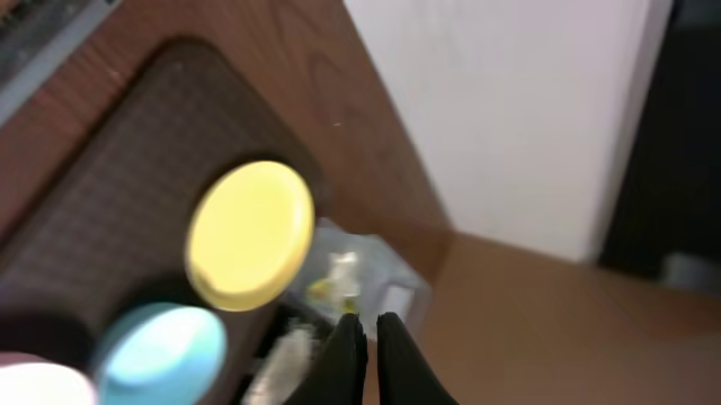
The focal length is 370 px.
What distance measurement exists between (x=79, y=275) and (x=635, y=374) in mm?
1042

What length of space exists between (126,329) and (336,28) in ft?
1.473

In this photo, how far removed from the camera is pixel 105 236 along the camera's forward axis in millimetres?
320

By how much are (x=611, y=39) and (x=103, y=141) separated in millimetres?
531

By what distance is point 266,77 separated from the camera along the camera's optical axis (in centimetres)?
43.6

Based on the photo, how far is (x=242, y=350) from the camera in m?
0.479

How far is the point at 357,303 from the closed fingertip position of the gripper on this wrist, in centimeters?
63.5

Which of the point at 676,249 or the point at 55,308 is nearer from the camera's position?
the point at 55,308

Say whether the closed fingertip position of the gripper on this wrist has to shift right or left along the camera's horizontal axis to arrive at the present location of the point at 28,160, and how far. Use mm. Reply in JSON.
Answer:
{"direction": "left", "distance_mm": 247}

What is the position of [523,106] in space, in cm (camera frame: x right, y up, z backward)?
(24.6, 14.9, -56.1)

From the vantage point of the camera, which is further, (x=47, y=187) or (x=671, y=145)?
(x=671, y=145)

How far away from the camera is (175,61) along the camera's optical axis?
34.0 centimetres

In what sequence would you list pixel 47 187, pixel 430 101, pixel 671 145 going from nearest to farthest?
pixel 47 187, pixel 671 145, pixel 430 101

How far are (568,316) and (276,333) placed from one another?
2.495ft

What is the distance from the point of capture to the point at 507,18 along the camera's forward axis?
0.440m

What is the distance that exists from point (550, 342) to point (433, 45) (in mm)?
779

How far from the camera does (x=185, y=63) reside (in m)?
0.349

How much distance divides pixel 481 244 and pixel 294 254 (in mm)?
734

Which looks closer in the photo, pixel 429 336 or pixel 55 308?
pixel 55 308

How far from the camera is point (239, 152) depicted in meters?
0.421

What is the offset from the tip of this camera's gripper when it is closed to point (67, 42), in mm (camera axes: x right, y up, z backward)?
(-160, 121, -101)

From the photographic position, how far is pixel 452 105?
24.69 inches

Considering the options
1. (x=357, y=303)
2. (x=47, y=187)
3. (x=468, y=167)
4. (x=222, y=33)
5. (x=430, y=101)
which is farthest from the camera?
(x=468, y=167)

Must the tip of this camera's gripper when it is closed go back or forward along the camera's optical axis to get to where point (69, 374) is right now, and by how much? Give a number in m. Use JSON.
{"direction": "forward", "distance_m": 0.182}

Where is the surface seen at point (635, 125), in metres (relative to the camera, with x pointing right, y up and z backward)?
(0.382, 0.109, -0.507)

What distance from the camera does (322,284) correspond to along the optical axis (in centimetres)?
56.6

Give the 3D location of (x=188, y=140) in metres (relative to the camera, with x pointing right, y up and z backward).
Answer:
(-0.176, 0.064, -0.367)
